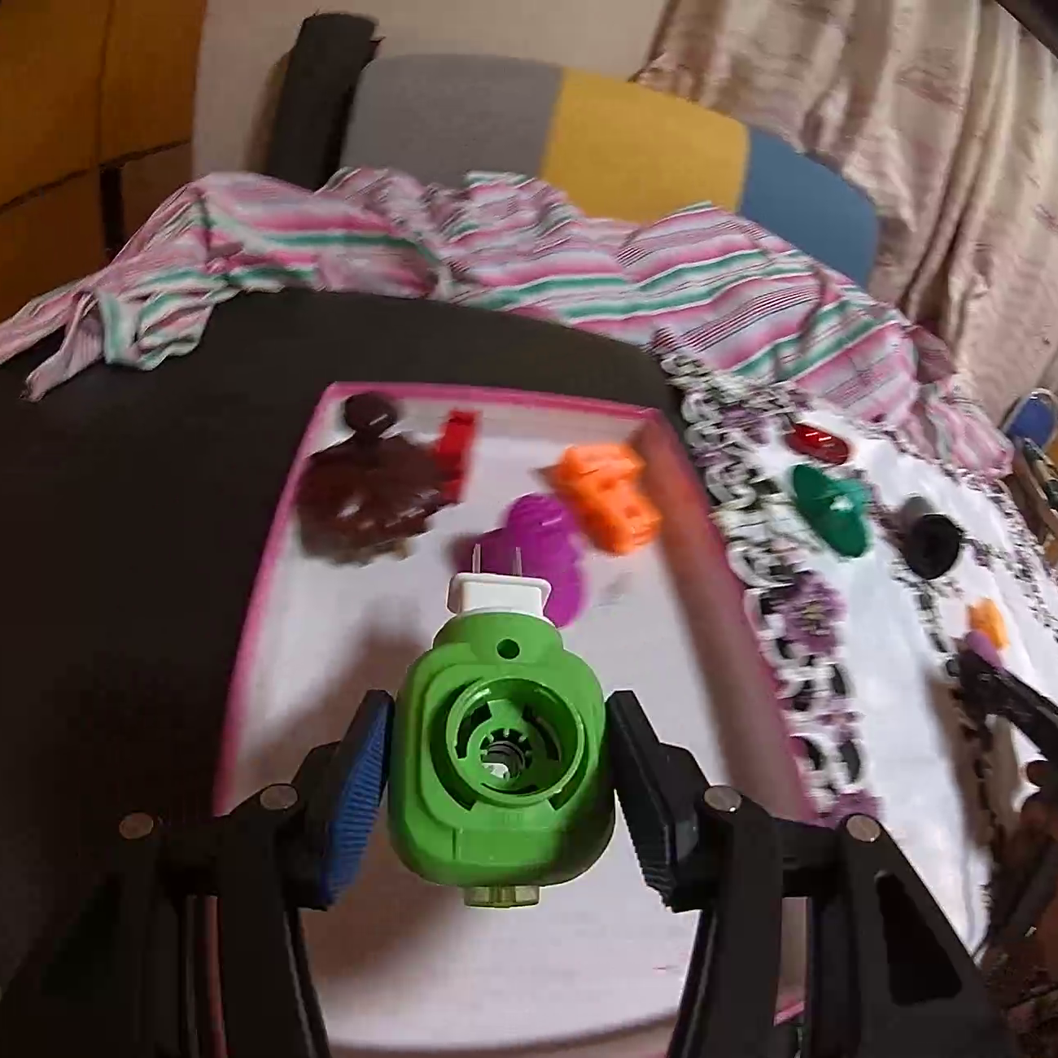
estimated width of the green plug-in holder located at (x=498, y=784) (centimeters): 4.5
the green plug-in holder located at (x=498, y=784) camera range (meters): 0.096
